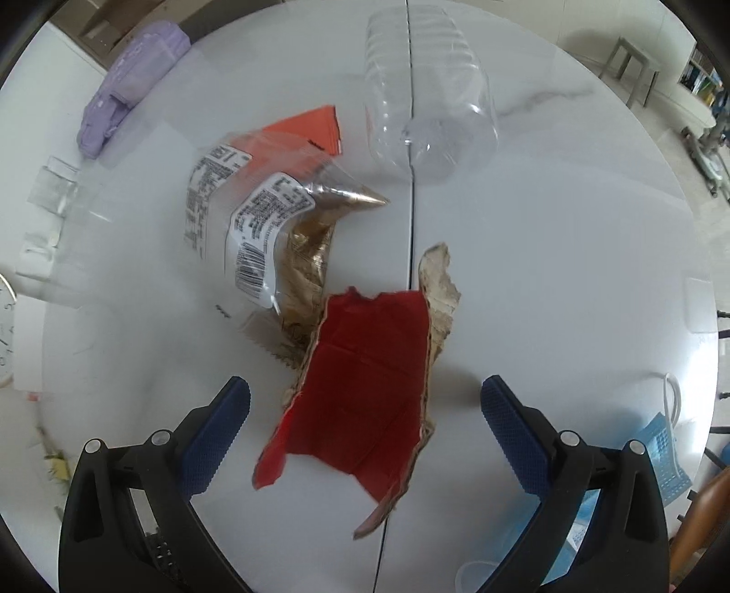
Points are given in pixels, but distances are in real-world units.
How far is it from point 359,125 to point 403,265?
0.323ft

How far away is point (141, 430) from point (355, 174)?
0.239 metres

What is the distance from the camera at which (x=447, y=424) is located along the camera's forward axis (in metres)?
0.110

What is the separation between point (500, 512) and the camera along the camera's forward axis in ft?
0.307

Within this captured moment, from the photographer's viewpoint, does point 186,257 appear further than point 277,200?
Yes

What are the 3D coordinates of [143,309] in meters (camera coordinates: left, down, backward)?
(0.170, 0.007, -0.167)

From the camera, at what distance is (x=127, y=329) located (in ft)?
0.556

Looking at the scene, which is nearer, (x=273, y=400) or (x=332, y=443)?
(x=332, y=443)

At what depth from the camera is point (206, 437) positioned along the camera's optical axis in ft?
0.233

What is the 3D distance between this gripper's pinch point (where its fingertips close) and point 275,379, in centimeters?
4.5

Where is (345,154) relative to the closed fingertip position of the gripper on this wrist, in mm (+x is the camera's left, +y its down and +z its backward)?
(12, -122, -19)

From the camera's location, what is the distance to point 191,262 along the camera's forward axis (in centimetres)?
16.1

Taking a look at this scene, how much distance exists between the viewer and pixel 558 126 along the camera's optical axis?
0.399 ft

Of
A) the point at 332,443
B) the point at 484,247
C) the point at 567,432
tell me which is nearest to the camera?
the point at 567,432

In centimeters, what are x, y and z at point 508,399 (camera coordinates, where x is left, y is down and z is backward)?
(-5.0, 3.4, -8.4)

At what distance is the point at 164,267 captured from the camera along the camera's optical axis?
0.551ft

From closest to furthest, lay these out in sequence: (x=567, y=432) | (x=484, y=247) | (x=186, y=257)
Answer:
(x=567, y=432) < (x=484, y=247) < (x=186, y=257)

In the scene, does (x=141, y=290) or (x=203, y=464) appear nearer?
(x=203, y=464)

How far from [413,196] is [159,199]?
0.218 metres

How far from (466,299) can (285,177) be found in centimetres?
9.2

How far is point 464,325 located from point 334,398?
0.063m

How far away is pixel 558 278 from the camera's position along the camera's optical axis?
10.9 centimetres

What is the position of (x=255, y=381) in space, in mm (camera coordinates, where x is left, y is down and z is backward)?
(56, 41, -134)

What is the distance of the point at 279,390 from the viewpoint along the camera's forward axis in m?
0.130

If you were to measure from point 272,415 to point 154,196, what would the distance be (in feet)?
0.731

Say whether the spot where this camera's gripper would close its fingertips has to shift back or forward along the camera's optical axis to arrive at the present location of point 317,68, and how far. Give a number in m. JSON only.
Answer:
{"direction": "forward", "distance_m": 0.049}

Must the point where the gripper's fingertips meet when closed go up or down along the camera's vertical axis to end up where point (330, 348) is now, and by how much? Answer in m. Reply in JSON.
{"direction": "up", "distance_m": 0.020}
